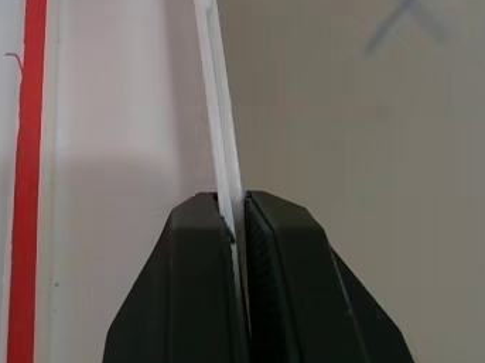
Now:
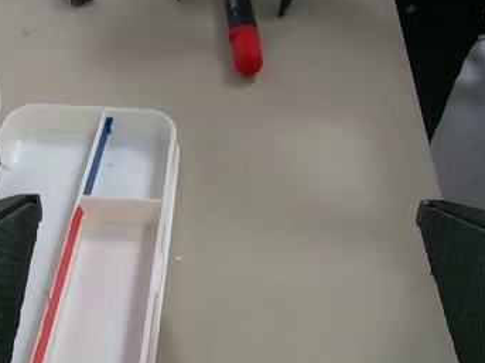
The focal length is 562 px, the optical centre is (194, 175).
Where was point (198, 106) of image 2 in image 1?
out of view
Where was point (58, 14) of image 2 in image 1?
out of view
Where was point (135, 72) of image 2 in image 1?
out of view
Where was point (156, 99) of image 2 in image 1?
out of view
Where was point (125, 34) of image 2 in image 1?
out of view
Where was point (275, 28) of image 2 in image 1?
out of view
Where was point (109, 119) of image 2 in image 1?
out of view
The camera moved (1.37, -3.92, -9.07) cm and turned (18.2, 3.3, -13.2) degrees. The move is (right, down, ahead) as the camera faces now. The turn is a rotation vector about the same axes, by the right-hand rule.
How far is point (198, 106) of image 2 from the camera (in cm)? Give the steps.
Same point in image 1: out of view, so can't triangulate
Estimated depth ≈ 31.0 cm
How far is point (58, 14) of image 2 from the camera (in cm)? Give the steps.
Same point in image 1: out of view, so can't triangulate
Estimated depth ≈ 37.7 cm
